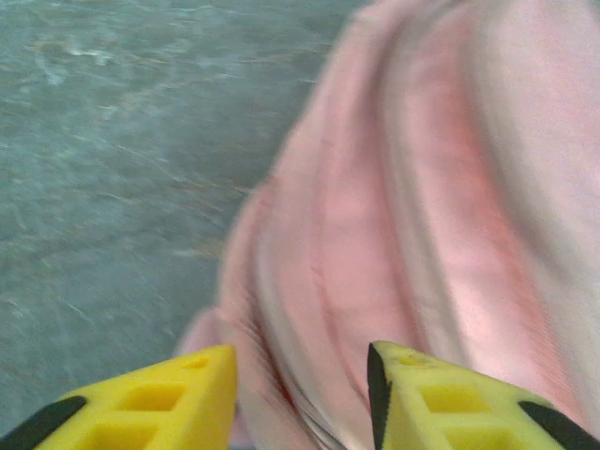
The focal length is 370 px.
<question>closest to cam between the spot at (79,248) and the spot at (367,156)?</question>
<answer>spot at (367,156)</answer>
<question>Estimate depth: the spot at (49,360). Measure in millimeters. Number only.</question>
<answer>160</answer>
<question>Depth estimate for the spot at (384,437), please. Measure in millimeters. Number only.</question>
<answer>74</answer>
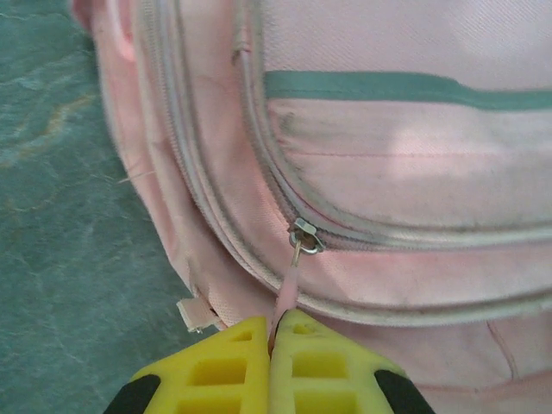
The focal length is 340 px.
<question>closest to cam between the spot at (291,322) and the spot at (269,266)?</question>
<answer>spot at (291,322)</answer>
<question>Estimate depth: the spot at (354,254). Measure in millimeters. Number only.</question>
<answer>128</answer>
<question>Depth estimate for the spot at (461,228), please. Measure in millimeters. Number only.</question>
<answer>130</answer>
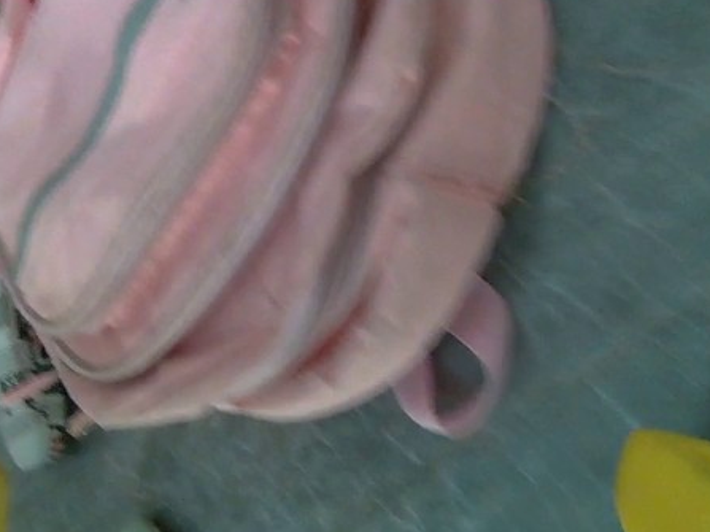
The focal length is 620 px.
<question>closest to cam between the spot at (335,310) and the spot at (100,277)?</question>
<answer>spot at (335,310)</answer>
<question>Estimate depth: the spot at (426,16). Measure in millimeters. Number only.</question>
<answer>206</answer>
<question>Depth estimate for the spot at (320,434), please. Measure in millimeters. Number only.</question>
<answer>300</answer>
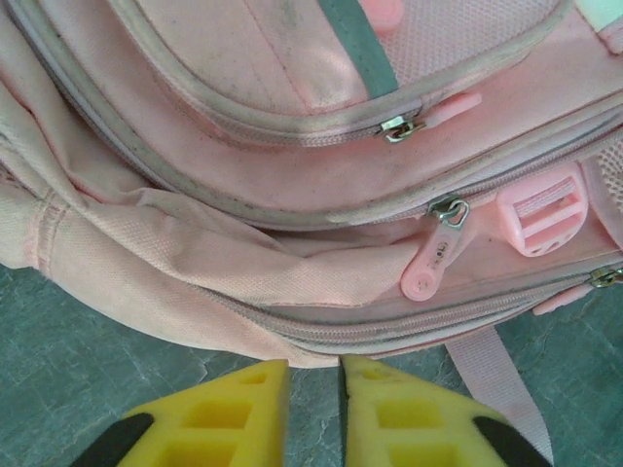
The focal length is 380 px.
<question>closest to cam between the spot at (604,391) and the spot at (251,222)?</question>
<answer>spot at (251,222)</answer>
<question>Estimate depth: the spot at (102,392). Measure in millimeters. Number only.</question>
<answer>160</answer>
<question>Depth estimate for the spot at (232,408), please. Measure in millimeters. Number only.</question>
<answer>71</answer>
